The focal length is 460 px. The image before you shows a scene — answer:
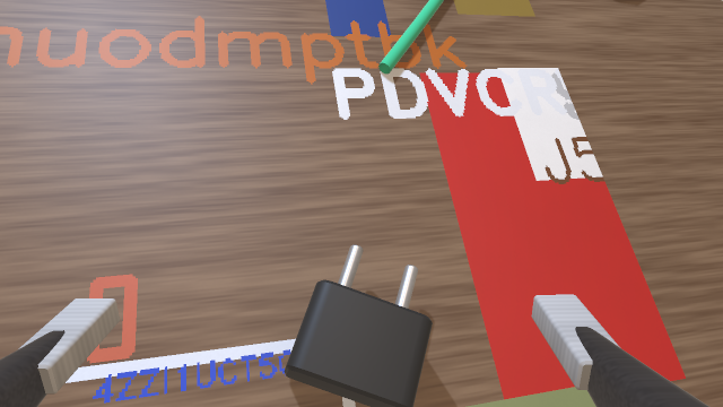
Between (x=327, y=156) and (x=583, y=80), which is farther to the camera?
(x=583, y=80)

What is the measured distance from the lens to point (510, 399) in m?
0.150

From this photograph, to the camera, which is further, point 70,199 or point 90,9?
point 90,9

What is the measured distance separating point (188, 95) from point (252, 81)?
2.5 centimetres

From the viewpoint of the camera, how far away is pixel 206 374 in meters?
0.136

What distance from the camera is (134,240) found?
5.88 inches

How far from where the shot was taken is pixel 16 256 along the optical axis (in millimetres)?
141

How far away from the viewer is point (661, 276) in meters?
0.181

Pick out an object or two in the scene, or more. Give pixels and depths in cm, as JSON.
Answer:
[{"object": "plug", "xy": [362, 341], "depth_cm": 12.4}]

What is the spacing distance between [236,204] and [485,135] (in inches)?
4.18

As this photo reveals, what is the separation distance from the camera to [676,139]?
0.215 m

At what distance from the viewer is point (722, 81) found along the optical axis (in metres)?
0.239

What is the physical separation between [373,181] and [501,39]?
0.347 ft

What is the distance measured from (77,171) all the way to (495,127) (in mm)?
161

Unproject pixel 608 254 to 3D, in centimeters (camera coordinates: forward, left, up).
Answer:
(18.1, -9.7, -2.0)

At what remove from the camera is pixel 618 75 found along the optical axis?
22.6cm

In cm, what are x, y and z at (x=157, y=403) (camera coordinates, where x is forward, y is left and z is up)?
(13.1, 5.8, -5.7)

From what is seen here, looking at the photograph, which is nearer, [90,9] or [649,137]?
[90,9]
